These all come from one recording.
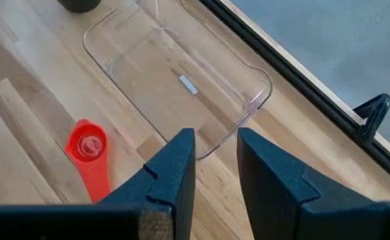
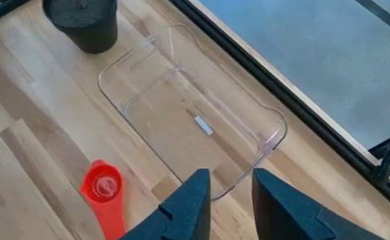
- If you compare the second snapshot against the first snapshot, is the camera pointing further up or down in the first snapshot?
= down
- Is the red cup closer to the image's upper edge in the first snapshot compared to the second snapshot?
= yes
